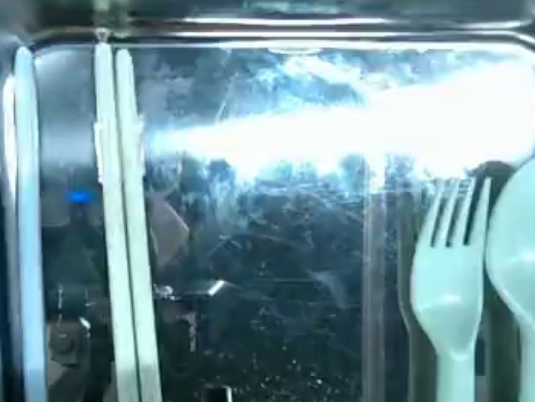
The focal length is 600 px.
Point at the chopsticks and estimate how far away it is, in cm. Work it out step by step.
Location: (129, 247)
Opposite edges: (112, 316), (153, 312)
Span in the image = √((153 − 112)² + (316 − 312)²) = 41 px
Physical span ≈ 1.2 cm
Distance = focal length × physical span ÷ span in the image = 600 × 1.2 ÷ 41 = 17.6 cm
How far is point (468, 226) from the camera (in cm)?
19.5
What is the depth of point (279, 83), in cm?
18.6
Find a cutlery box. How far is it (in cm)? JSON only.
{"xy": [295, 9], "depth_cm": 17.9}
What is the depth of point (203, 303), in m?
0.19
